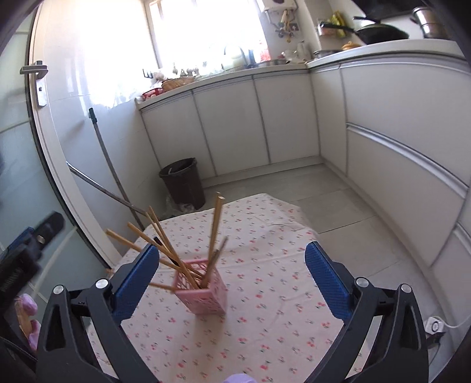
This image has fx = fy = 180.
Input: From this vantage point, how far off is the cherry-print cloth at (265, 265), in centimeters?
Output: I'd estimate 38.7 centimeters.
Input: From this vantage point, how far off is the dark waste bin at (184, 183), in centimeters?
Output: I'd estimate 105.0 centimeters.
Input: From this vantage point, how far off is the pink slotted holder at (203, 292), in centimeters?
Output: I'd estimate 25.5 centimeters.
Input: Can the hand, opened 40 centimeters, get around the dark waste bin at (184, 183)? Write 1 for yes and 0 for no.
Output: 1
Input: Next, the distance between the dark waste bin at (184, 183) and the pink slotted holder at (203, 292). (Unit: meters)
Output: Straight line: 0.859 meters.
